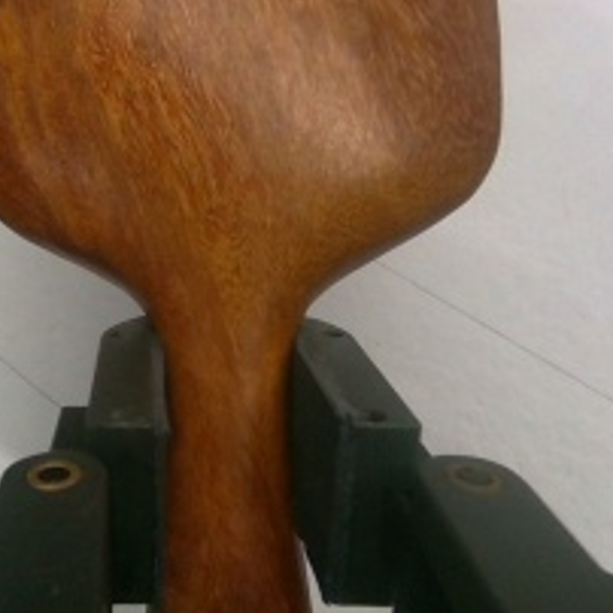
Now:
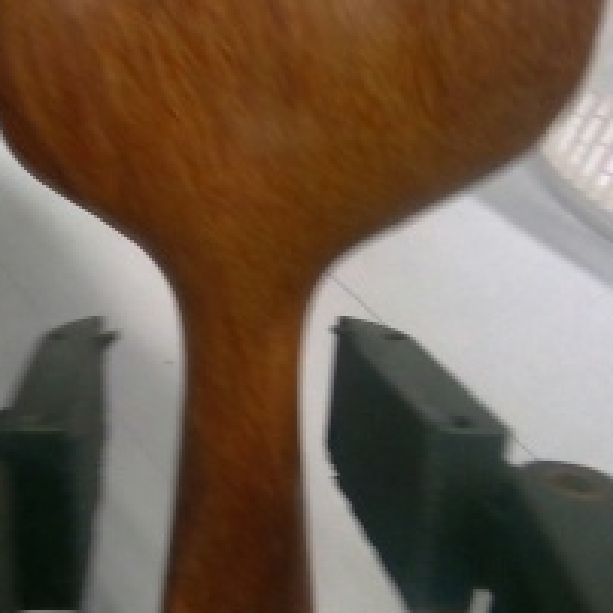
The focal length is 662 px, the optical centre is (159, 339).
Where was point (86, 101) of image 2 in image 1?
moved
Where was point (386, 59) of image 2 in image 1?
moved
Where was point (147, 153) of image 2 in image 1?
moved
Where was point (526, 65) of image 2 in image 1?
moved
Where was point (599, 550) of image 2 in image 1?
on the gripper
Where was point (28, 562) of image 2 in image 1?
on the gripper
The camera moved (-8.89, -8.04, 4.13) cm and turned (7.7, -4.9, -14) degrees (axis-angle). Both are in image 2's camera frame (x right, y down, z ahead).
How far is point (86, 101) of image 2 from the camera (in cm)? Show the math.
Same point in image 1: it moved, so can't triangulate
Estimated depth ≈ 8.5 cm
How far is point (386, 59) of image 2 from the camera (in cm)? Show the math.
Same point in image 1: it moved, so can't triangulate
Estimated depth ≈ 8.2 cm
